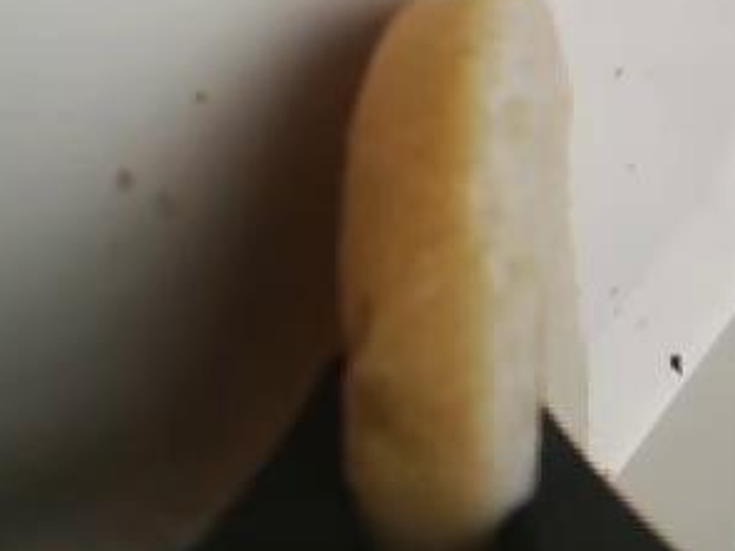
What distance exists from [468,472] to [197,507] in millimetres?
56

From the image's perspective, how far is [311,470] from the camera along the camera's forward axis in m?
0.095

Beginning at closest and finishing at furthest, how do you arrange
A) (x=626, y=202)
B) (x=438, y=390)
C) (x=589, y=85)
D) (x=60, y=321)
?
(x=438, y=390)
(x=60, y=321)
(x=589, y=85)
(x=626, y=202)

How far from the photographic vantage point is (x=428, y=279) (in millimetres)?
92

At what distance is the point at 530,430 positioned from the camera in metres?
0.097

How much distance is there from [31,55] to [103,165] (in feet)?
0.043

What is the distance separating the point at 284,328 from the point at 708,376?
11.8 cm

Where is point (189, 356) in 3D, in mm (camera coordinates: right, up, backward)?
(-18, -8, -128)

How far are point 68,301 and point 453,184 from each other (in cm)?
4.0

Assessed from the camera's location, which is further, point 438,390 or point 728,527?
point 728,527

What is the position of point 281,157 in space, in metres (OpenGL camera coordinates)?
(-0.009, 0.012, -0.126)

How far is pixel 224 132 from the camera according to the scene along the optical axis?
119 millimetres

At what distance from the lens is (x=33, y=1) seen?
0.323 ft

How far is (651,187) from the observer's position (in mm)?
190

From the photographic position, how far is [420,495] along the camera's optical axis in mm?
91

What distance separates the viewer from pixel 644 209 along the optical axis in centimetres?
19.0

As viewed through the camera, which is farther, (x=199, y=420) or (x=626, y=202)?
(x=626, y=202)

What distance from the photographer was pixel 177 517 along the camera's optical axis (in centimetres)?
13.7

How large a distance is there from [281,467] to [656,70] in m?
0.105

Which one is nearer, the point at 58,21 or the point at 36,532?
the point at 58,21

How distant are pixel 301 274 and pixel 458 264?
0.046m

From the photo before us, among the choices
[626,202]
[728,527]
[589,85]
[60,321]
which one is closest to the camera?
[60,321]

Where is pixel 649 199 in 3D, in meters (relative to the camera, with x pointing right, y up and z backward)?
(0.045, 0.012, -0.191)
